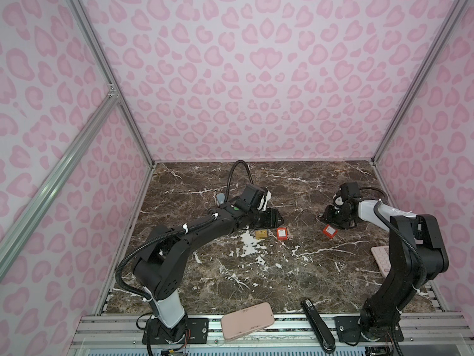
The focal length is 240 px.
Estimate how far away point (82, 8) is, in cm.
73.9
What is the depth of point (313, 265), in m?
0.888
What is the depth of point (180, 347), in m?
0.715
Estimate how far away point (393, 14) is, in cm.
78.2
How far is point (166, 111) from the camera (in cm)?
104.3
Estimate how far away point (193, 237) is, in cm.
51.0
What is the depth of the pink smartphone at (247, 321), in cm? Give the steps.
Endpoints: (220, 330), (274, 312)
Real size ≈ 17.5 cm
Size in pixels = √((274 - 220)² + (330 - 312)²) = 57 px
Depth = focal length × real size / size in pixels = 240 × 17.5 / 57 = 73.7 cm
